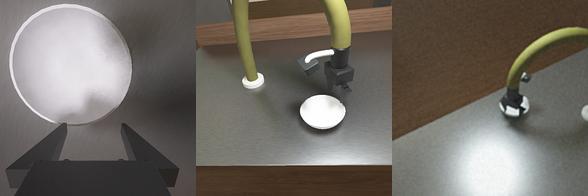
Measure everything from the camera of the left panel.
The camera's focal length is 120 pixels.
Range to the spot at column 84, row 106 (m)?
0.178
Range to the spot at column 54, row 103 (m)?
0.172
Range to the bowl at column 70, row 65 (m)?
0.171
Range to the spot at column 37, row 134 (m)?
0.212
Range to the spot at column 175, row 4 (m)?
0.154
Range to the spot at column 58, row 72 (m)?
0.174
